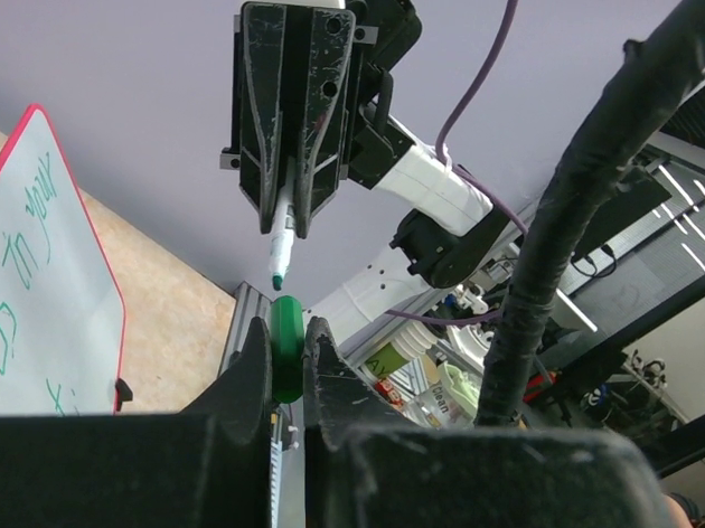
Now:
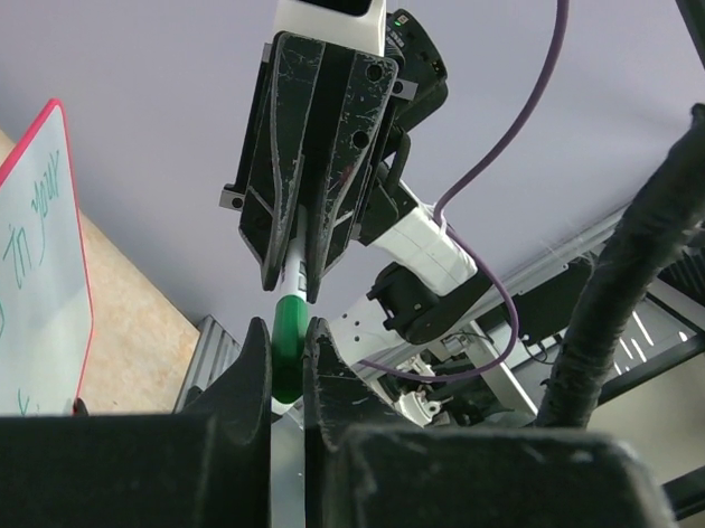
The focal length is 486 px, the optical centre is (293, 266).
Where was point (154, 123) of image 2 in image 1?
[153, 104]
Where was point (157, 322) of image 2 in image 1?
[191, 297]
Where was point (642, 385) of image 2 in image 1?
out of view
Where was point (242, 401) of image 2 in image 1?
on the gripper
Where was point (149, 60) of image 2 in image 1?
[134, 43]
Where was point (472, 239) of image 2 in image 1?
[494, 162]
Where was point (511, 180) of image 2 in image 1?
[527, 91]
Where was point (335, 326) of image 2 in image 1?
[352, 274]
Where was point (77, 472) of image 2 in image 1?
on the gripper
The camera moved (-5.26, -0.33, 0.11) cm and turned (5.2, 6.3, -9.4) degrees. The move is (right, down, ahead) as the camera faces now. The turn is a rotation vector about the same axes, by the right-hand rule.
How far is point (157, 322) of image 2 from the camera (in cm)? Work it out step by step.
Match in image 1: (191, 297)
Lens distortion: small
Corrected for the turn = (191, 297) rotated by (-5.2, -6.3, 9.4) degrees = (125, 321)
Disparity in x = 125 − 157 = -32 px
Pixels from centre = 125 − 293 = -168 px
Depth = (focal length × move right − pixels from centre × move ahead) / disparity = (486 × (-5.26) − (-168) × 0.11) / (-32) = (-2556.36 − (-18.48)) / (-32) = -2537.88 / (-32) = 79.3 cm
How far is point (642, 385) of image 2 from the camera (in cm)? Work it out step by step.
Match in image 1: out of view, so can't triangulate
Depth by eye ≈ 434.8 cm
